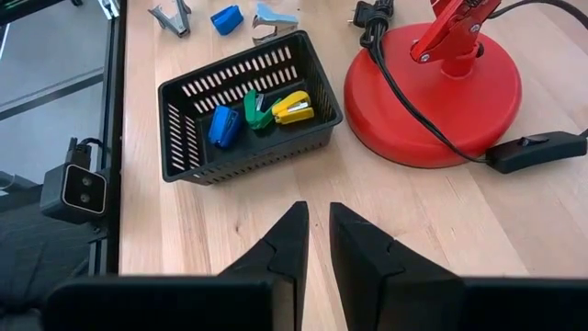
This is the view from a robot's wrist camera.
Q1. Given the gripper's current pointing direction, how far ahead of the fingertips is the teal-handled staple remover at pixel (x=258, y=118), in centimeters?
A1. It's 19.8 cm.

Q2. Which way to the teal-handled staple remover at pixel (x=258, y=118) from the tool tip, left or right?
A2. Left.

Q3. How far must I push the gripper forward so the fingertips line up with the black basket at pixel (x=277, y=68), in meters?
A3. Still 0.210 m.

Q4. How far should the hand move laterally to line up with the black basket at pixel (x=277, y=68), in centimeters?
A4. For the black basket at pixel (x=277, y=68): 2.7 cm to the left.

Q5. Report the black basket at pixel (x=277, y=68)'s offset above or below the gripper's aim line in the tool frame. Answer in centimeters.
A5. For the arm to point straight at the black basket at pixel (x=277, y=68), its up/down shift in the gripper frame is 4.2 cm up.

